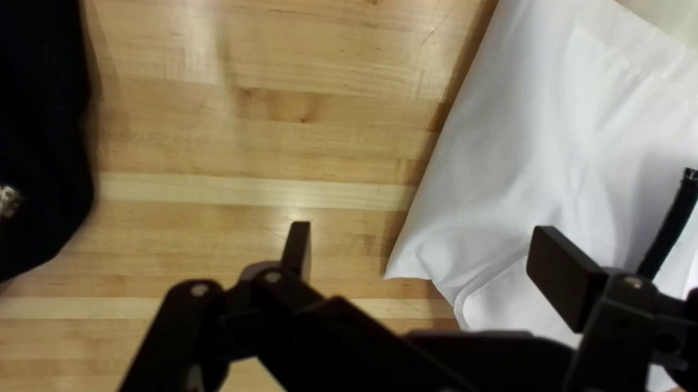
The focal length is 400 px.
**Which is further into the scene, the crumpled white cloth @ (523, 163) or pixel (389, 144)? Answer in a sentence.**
I think pixel (389, 144).

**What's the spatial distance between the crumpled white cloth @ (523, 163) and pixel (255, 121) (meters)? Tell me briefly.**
Somewhere around 0.207 m.

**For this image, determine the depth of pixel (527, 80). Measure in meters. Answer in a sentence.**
The depth is 0.278 m.

